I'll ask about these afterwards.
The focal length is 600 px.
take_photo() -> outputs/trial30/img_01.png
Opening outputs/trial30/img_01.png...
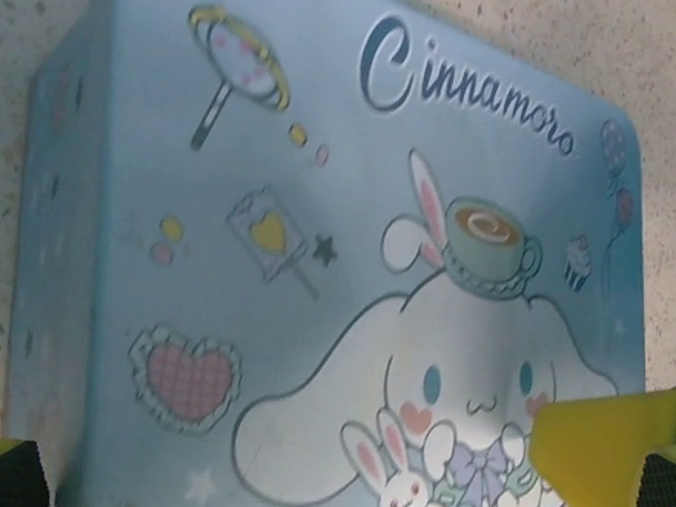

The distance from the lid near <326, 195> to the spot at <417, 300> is 1.2 inches.
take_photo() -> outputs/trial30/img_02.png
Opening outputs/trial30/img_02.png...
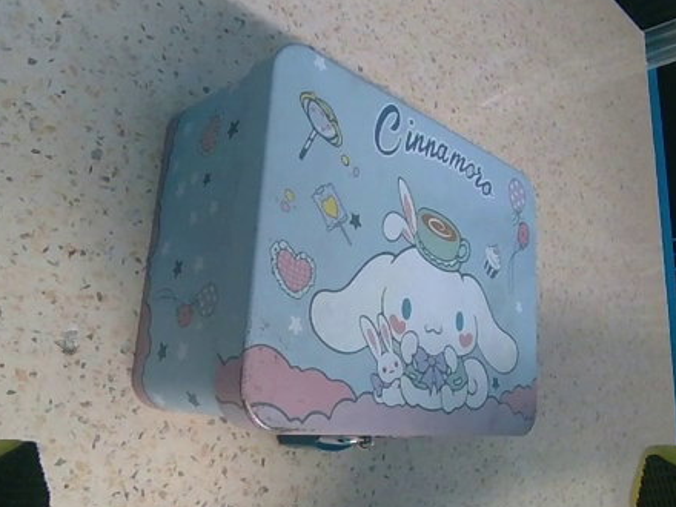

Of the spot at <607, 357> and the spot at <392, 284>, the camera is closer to the spot at <392, 284>.
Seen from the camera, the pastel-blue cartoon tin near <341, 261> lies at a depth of 8.1 inches.
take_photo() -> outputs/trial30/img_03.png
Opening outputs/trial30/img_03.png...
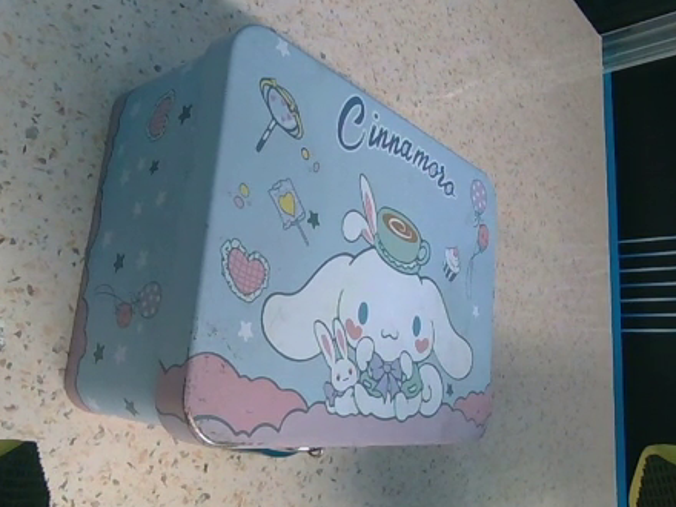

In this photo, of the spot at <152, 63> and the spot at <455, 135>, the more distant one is the spot at <455, 135>.
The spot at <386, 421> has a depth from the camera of 8.7 inches.
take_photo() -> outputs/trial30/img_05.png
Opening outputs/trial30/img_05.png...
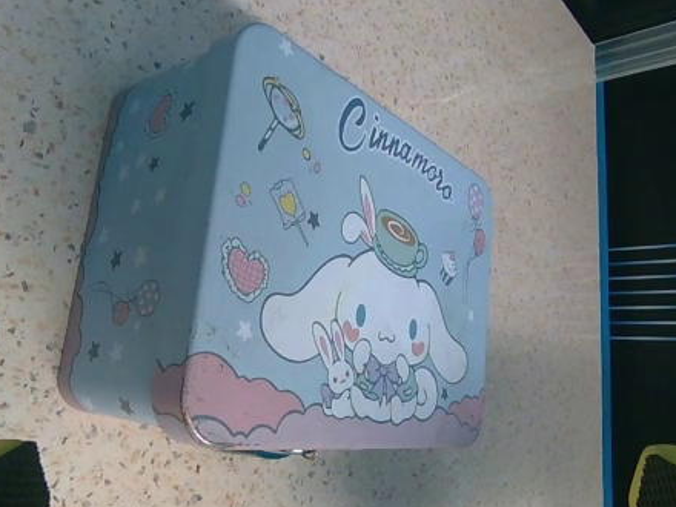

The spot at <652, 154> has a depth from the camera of 29.5 inches.
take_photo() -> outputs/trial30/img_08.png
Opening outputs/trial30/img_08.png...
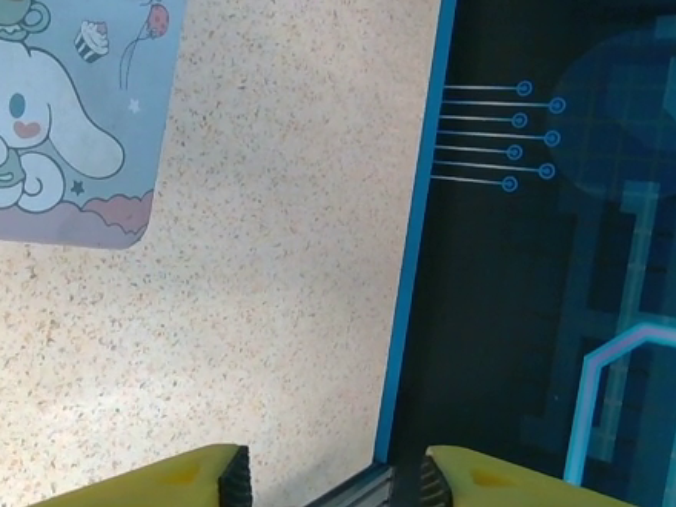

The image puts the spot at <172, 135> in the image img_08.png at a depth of 14.1 inches.
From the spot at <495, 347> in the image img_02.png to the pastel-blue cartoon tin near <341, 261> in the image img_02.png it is 3.9 inches.
